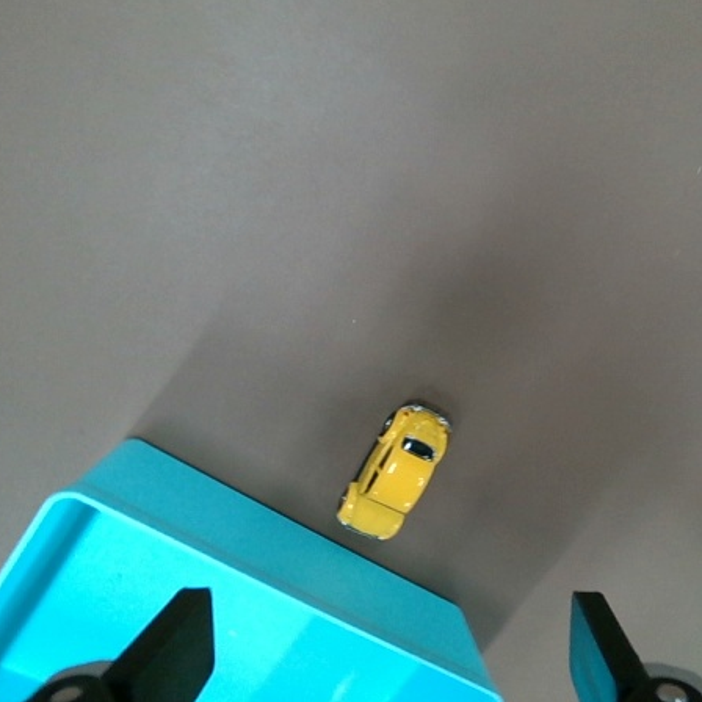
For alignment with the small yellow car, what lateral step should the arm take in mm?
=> left by 17 millimetres
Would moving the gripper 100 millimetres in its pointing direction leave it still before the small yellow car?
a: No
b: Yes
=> b: Yes
